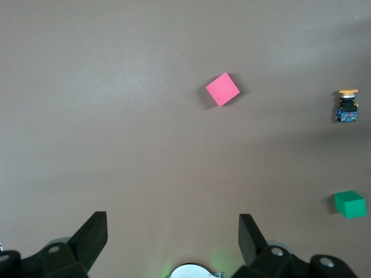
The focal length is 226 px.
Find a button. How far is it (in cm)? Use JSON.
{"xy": [347, 105], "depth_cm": 54.8}
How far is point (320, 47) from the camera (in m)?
0.548
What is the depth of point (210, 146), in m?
0.629
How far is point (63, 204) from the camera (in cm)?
71.6
